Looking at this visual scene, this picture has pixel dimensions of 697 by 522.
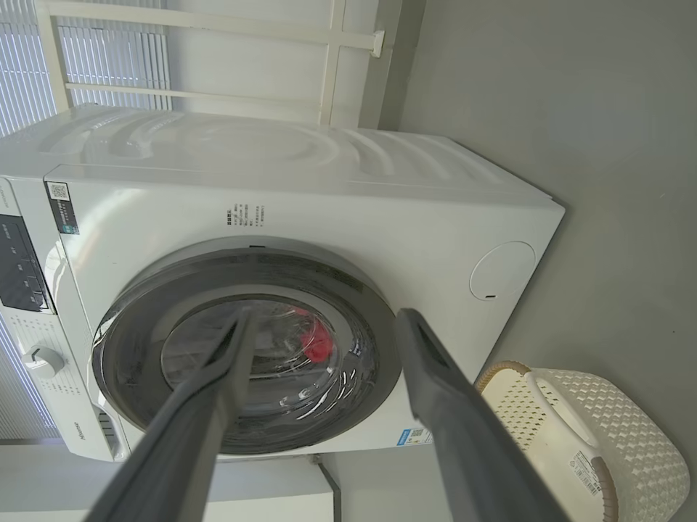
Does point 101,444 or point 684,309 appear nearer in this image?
point 684,309

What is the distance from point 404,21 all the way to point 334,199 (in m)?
0.788

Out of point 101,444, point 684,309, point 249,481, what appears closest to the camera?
point 684,309

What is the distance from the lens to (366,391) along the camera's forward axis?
2.024 ft

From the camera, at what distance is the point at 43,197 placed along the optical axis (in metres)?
0.368

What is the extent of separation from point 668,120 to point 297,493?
6.634 feet

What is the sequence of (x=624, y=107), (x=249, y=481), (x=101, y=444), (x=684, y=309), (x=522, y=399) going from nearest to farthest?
(x=684, y=309), (x=624, y=107), (x=522, y=399), (x=101, y=444), (x=249, y=481)

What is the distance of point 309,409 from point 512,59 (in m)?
0.722

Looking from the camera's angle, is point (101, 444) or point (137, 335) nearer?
point (137, 335)

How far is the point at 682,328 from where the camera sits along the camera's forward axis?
1.290 feet

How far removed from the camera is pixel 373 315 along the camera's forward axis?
489 millimetres

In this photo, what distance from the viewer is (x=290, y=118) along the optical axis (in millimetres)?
1154

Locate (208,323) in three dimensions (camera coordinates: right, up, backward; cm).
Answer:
(-20.6, -9.2, -49.8)

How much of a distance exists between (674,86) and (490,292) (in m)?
0.324

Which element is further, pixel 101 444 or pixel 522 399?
pixel 101 444

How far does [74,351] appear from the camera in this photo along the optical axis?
1.601ft

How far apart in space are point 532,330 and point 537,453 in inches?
7.38

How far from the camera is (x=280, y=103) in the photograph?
1.125 m

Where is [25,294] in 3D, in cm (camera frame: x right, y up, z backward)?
(-44.4, -4.7, -43.5)

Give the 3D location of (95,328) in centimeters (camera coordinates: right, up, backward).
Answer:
(-36.4, -9.8, -47.0)

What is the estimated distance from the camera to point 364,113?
1.144m

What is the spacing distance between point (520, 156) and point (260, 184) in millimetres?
447

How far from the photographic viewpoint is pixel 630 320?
44.9 cm
